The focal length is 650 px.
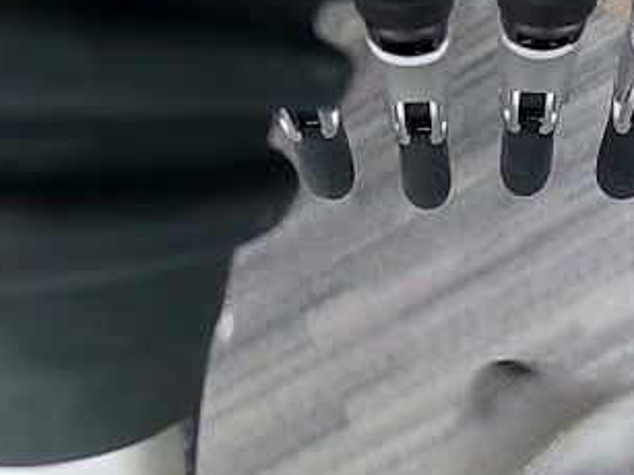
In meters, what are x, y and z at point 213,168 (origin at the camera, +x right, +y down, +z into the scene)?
(-0.010, -0.006, 0.066)

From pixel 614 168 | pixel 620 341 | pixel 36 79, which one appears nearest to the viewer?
pixel 36 79

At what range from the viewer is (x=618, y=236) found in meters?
0.542

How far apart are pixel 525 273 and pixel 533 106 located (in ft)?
1.332

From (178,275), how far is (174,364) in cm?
1.2

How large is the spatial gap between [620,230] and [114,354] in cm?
55.7

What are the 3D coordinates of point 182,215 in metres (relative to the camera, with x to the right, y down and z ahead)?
(-0.012, -0.002, 0.063)

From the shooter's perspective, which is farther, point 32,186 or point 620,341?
point 620,341

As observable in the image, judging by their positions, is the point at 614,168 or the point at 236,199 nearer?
the point at 236,199

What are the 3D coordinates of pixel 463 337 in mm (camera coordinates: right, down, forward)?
(128, 87, 553)

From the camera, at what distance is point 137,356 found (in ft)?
0.220

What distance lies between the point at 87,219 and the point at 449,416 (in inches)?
20.38

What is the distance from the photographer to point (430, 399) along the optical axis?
21.37 inches

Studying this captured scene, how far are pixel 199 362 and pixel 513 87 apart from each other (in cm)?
13.0

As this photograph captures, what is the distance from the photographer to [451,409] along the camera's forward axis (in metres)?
0.534

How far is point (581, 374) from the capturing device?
1.678 ft

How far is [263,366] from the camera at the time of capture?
600mm

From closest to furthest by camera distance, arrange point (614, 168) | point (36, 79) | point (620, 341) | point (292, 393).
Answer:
point (36, 79), point (614, 168), point (620, 341), point (292, 393)

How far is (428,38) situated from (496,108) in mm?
500

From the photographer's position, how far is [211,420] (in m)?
0.597

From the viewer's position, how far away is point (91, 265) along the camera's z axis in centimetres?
5.8

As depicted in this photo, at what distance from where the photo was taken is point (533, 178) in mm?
192

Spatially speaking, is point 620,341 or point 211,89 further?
point 620,341
